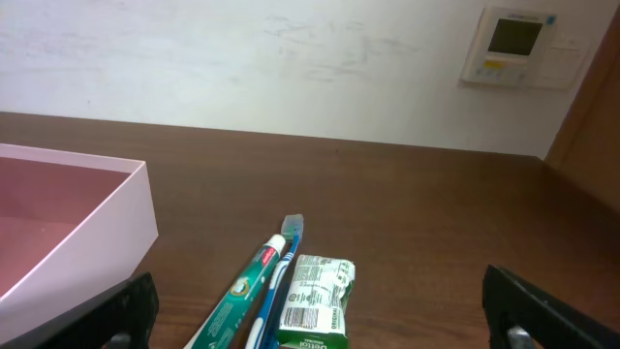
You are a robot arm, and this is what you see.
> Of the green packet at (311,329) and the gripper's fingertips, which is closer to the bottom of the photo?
the green packet at (311,329)
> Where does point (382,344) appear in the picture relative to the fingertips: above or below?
below
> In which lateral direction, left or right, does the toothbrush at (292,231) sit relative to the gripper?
left
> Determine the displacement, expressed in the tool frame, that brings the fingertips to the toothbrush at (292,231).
left 0.019m, then down 0.135m, then forward 0.224m
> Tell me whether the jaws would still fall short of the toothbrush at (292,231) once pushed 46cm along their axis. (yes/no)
no
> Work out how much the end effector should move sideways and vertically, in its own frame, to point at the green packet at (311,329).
right 0.003m, then down 0.130m
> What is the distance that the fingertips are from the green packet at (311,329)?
0.159m
